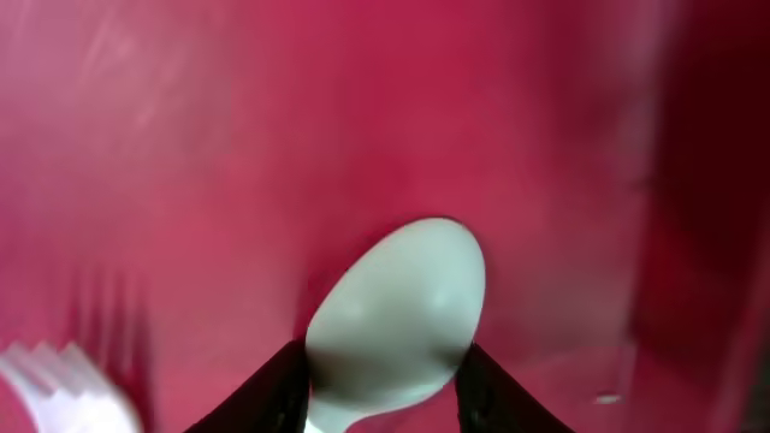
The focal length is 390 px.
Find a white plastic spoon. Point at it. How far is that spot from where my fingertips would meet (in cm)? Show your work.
Where the fingertips would meet: pixel (380, 358), depth ≈ 9.5 cm
White plastic spoon: pixel (394, 322), depth ≈ 8.5 cm
Forward = object depth - fingertip depth = 8.5 - 9.5 = -1.0 cm
Right of the fingertips ≈ 0.3 cm
Down from the fingertips ≈ -1.1 cm
Total distance = √(forward² + right² + down²) = √((-1.0)² + 0.3² + (-1.1)²) = 1.5 cm
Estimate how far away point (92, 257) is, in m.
0.089
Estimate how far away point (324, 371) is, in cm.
8.9
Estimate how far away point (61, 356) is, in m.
0.098
